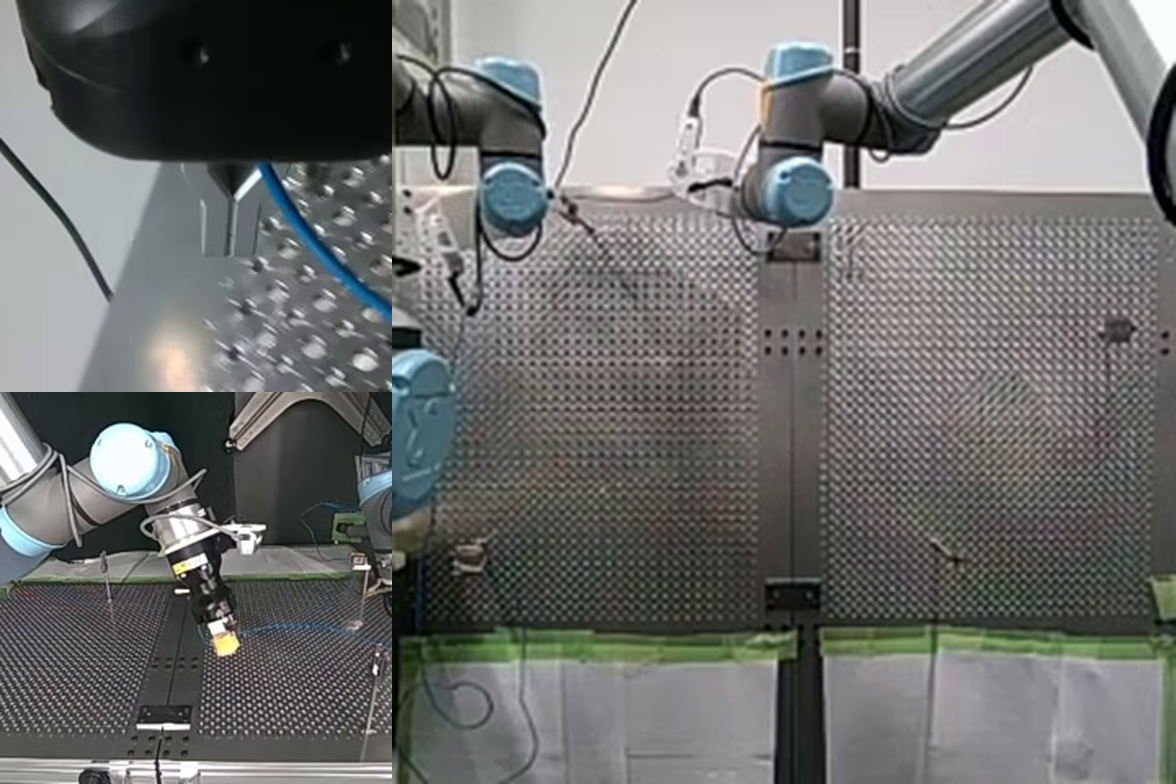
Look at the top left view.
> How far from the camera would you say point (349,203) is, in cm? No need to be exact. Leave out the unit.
28
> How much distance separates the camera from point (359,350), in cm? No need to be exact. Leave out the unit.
26
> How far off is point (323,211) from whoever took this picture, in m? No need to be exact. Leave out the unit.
0.29
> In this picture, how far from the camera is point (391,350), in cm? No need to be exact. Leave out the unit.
25
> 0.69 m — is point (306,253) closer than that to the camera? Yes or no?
yes
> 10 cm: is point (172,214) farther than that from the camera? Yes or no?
yes
